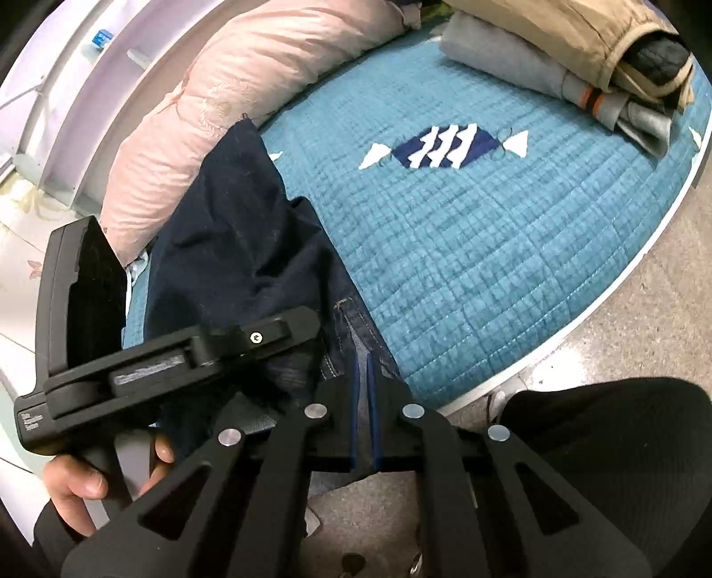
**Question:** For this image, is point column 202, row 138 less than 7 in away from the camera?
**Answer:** No

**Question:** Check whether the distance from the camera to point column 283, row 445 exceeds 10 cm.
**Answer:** No

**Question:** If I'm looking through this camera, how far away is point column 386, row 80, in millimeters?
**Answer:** 369 mm

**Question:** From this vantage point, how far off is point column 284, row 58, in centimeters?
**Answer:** 37.2 cm

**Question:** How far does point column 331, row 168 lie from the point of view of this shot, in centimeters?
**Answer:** 32.9 cm

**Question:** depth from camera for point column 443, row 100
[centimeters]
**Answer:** 28.4 cm

